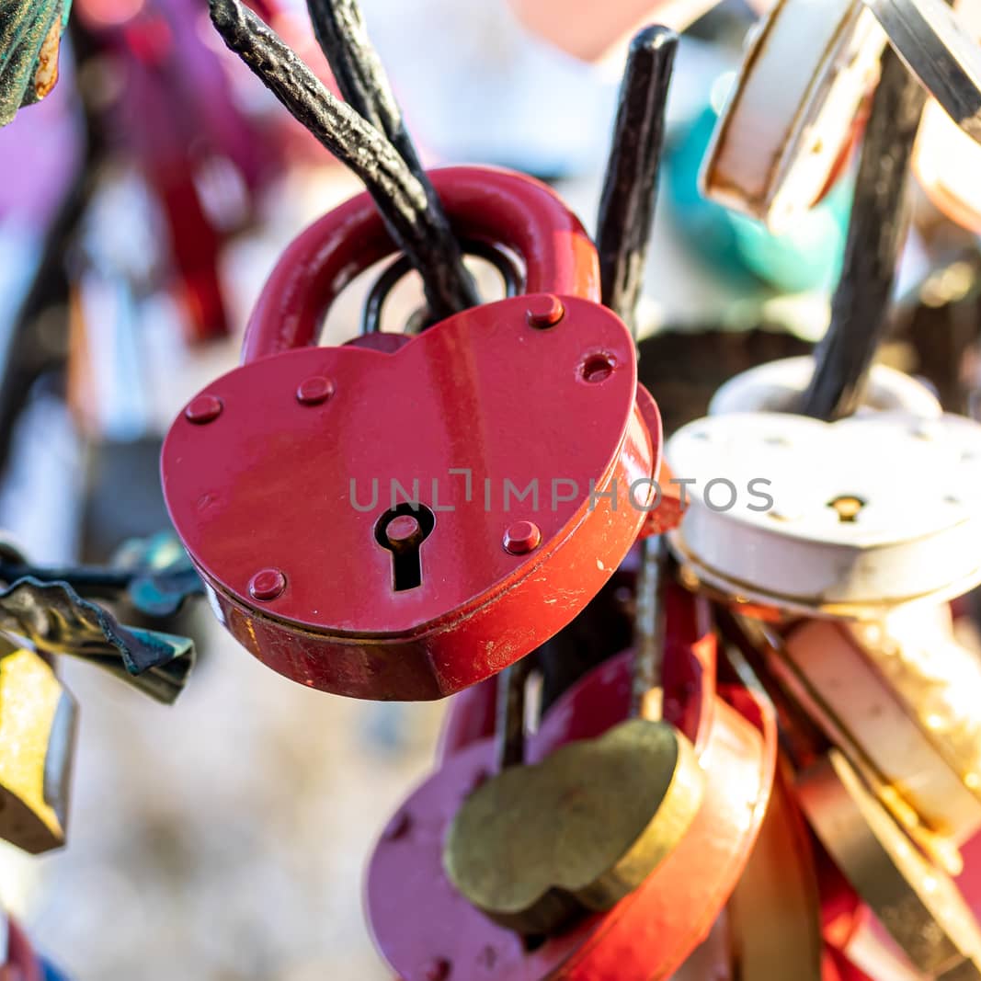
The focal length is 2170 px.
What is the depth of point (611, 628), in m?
0.502
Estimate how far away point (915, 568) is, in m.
0.411
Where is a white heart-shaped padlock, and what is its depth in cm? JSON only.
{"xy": [837, 497], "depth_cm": 41.7}
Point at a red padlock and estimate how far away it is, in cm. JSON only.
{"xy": [417, 459], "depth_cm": 35.8}
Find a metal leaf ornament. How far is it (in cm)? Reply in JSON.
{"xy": [62, 622], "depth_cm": 40.8}
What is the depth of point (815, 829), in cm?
46.3
